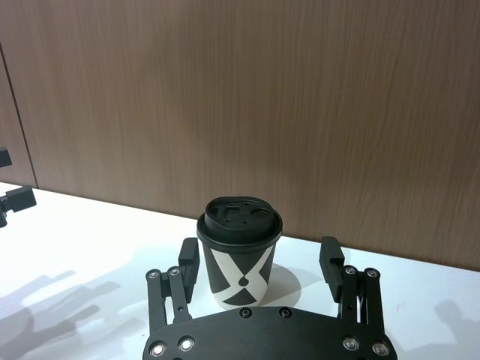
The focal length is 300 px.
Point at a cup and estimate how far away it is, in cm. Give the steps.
Pixel: (238, 228)
Endpoints: (204, 252), (274, 252)
Size in pixels = 274 - 204 = 70 px
Actual size ≈ 7.1 cm
Depth = focal length · actual size / size in pixels = 300 · 7.1 / 70 = 30.4 cm
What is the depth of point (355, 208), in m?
0.41
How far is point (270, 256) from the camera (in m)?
0.30
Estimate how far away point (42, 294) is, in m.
0.34
